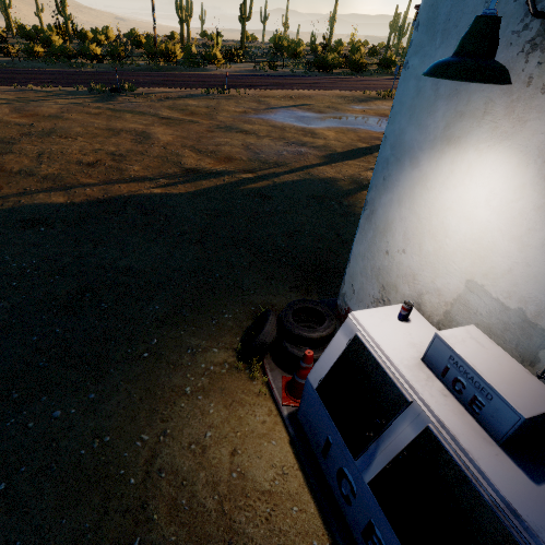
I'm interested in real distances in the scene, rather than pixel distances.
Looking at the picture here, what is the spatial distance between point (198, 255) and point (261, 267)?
131 centimetres

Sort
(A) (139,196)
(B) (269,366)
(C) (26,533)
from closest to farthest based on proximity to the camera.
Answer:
(C) (26,533), (B) (269,366), (A) (139,196)

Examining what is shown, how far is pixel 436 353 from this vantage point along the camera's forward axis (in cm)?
261

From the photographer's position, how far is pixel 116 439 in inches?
141

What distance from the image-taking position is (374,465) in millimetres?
2654

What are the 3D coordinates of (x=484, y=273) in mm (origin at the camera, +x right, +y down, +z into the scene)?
(1520, 17, 2674)

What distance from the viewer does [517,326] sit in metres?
2.48

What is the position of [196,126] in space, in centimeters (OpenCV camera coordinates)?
(-345, -647, 1575)

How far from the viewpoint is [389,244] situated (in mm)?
3593

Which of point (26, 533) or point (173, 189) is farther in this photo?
point (173, 189)

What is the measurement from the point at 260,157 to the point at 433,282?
10515 mm

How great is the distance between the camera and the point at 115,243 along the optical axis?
7.13 meters

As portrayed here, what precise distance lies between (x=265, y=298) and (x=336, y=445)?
3.08 metres

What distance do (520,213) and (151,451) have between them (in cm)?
382

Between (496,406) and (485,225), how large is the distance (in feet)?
4.05

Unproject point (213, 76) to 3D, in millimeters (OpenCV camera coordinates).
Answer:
(-4794, -15428, 28489)

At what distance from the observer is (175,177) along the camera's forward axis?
1049 cm

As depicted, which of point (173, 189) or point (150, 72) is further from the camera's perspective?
point (150, 72)

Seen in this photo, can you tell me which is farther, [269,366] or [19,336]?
[19,336]

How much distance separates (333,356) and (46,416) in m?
3.36

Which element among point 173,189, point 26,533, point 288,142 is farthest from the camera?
point 288,142

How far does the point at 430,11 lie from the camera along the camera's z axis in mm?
2930

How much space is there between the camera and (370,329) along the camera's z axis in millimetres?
3001
